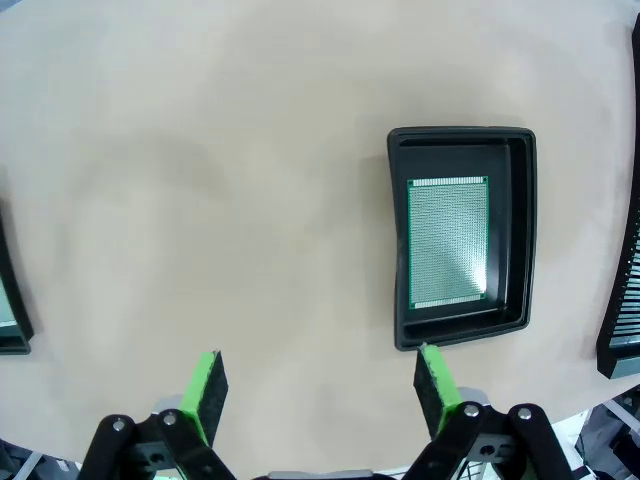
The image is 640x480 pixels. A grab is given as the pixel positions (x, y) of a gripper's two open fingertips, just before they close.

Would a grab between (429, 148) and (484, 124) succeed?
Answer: No

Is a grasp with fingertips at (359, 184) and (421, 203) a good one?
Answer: Yes

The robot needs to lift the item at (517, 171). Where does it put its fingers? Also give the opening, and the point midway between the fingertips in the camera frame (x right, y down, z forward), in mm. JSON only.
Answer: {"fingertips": [[491, 231], [542, 204]], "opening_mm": 66, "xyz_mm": [190, -26, 310]}

